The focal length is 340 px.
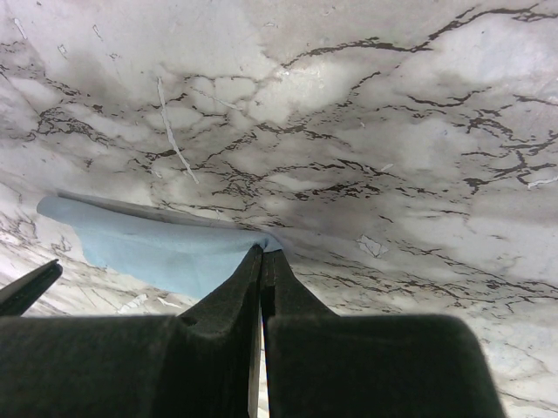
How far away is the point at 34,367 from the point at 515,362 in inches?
6.65

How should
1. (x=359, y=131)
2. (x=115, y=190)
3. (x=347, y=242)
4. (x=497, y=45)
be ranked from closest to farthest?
(x=497, y=45)
(x=359, y=131)
(x=347, y=242)
(x=115, y=190)

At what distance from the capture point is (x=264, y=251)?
0.15 metres

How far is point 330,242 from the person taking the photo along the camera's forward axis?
13.3 centimetres

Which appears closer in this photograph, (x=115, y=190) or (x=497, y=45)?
(x=497, y=45)

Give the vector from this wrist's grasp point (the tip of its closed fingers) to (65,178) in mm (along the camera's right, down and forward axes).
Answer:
(-103, -35, 25)

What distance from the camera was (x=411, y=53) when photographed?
0.266 ft

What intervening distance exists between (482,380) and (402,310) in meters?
0.12

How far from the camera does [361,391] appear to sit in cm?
3.0

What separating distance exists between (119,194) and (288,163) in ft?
0.31

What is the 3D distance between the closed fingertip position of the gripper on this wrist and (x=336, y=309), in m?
0.04

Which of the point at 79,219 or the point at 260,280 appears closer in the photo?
the point at 260,280

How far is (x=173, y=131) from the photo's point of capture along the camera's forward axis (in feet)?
0.41

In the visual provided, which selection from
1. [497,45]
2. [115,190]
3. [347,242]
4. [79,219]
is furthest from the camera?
[79,219]

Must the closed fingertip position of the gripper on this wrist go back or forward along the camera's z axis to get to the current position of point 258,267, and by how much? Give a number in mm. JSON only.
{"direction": "back", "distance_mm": 32}

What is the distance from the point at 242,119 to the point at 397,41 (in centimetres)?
5.1

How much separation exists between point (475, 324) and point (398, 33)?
11.3 centimetres

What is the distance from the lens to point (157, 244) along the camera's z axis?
6.95 inches

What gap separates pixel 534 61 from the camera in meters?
0.07

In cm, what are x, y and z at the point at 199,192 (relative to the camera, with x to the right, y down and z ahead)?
(-3.4, -0.7, 14.3)

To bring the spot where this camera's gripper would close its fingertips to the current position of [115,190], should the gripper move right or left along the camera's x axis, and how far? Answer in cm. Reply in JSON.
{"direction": "left", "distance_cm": 7.3}

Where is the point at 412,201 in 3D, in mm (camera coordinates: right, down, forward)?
(42, -3, 108)

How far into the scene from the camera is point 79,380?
0.03 metres

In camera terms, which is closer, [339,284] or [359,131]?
[359,131]

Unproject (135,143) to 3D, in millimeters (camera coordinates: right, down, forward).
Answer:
(-58, -27, 138)

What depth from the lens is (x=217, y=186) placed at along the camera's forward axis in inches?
5.37

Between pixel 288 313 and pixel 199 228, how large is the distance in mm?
91
